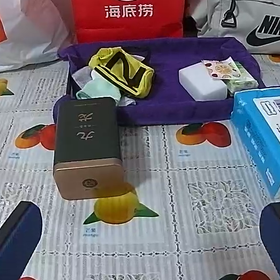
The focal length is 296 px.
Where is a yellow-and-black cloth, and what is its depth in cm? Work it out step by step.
Location: (122, 72)
Edge pixels: (96, 52), (150, 90)
Span in pixels = √((150 − 96)² + (90 − 52)²) = 66 px
Real span ≈ 10.8 cm
Depth = focal length × real span ÷ span in pixels = 296 × 10.8 ÷ 66 = 48.4 cm
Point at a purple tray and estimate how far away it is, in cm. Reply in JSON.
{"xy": [156, 107], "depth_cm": 42.5}
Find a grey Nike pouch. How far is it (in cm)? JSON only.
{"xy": [261, 12], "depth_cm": 55.8}
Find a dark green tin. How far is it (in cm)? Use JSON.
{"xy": [87, 146], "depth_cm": 33.3}
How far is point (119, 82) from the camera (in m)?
0.459
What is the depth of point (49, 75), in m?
0.542
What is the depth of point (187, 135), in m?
0.434
